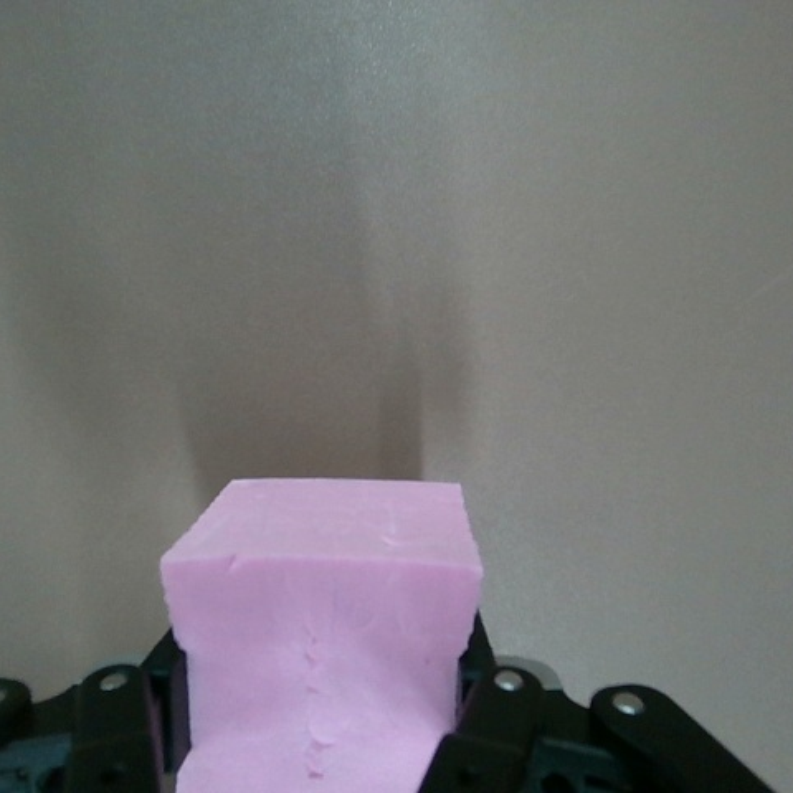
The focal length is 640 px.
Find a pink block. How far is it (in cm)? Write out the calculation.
Location: (322, 595)
Edge pixels: (175, 636), (468, 636)
Size in the image = 468 − 175 = 293 px
Physical size ≈ 5.8 cm
Distance from the camera = focal length × physical size / size in the image = 640 × 5.8 / 293 = 12.7 cm
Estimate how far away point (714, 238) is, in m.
0.209
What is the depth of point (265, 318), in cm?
20.8
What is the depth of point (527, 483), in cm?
21.6
